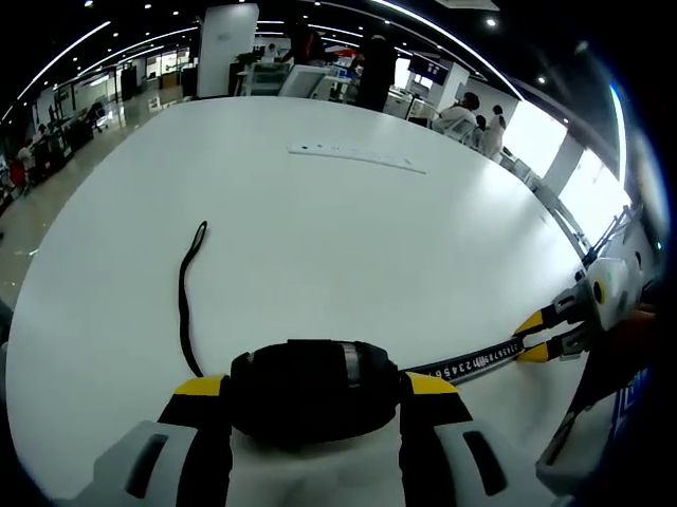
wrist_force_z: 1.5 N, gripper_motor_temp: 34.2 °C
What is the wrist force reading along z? 1.5 N
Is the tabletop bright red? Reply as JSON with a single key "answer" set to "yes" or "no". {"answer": "no"}
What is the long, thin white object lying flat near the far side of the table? A white strip that looks like a ruler
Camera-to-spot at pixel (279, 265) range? 20.9 cm
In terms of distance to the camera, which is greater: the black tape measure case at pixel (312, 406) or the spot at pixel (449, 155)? the spot at pixel (449, 155)
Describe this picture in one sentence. Over a white table in a large office, a gripper with yellow-tipped jaws holds a black tape measure while another gripper at the right holds the end of its pulled-out tape.
